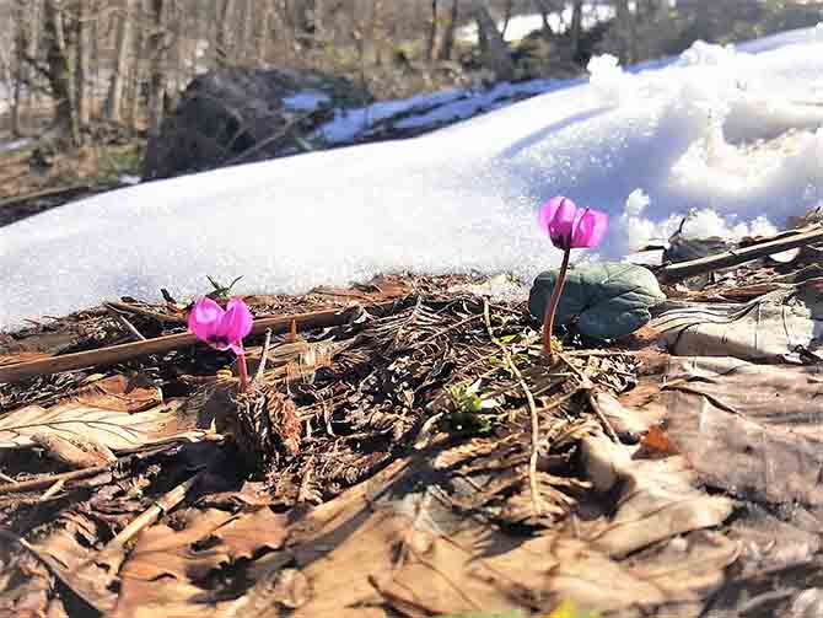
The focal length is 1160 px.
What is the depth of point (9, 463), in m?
0.32
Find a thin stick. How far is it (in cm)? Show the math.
Location: (532, 412)
Opposite edges: (485, 299), (542, 512)
Size in the image = √((542 - 485)² + (512 - 299)²) = 220 px
Real size ≈ 5.1 cm
Distance = focal length × real size / size in the image = 1160 × 5.1 / 220 = 26.9 cm
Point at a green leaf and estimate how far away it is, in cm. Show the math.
Location: (600, 297)
Opposite edges: (528, 299), (665, 297)
Size in the image = √((665 - 528)² + (299 - 297)²) = 137 px
Real size ≈ 4.1 cm
Distance = focal length × real size / size in the image = 1160 × 4.1 / 137 = 34.7 cm
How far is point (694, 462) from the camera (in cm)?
27.9
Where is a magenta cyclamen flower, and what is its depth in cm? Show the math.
Location: (566, 240)
Opposite edges: (546, 353), (574, 203)
Size in the image = √((574 - 546)² + (353 - 203)²) = 153 px
Real size ≈ 4.2 cm
Distance = focal length × real size / size in the image = 1160 × 4.2 / 153 = 31.8 cm
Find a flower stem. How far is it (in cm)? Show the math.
Location: (554, 302)
Opposite edges: (544, 352), (568, 248)
Size in the image = √((568 - 544)² + (352 - 248)²) = 107 px
Real size ≈ 2.9 cm
Distance = focal length × real size / size in the image = 1160 × 2.9 / 107 = 31.4 cm
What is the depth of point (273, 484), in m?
0.30
